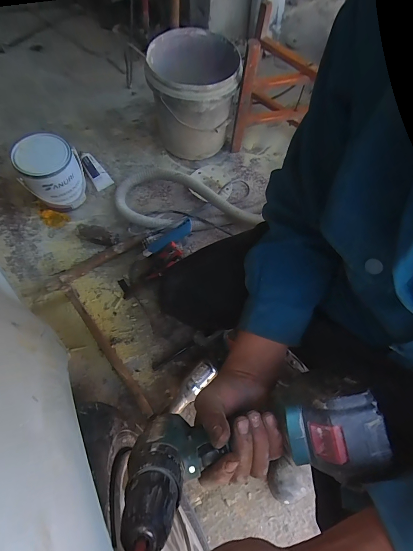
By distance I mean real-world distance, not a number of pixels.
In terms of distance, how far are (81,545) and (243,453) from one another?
0.180 metres

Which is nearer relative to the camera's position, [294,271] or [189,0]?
[294,271]

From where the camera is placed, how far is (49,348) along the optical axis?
0.271 m

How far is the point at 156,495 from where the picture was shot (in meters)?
0.208

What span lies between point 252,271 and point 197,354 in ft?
1.246

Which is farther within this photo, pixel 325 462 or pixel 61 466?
pixel 325 462

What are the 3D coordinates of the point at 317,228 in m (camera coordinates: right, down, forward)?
(0.132, -0.057, 0.346)

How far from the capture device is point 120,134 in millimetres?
1020

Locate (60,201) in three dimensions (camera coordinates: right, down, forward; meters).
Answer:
(-0.416, -0.212, 0.828)

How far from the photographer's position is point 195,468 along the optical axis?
26.1cm

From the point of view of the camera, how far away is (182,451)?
0.270 meters

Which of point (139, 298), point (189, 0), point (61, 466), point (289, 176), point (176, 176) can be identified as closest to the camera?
point (61, 466)

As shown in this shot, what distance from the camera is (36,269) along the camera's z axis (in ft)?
2.658

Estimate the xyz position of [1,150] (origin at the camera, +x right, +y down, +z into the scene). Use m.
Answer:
(-0.676, -0.413, 0.957)

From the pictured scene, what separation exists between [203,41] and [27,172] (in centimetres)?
59.5

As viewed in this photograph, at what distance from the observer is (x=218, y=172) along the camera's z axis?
3.113 ft

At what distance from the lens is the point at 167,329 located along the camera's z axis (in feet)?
2.473

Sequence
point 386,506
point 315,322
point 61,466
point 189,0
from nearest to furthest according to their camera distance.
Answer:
point 61,466 → point 386,506 → point 315,322 → point 189,0

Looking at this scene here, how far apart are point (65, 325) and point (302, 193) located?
26.02 inches

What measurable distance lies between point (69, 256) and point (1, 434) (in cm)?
76.3

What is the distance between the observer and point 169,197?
0.920m

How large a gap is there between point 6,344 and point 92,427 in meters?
0.196
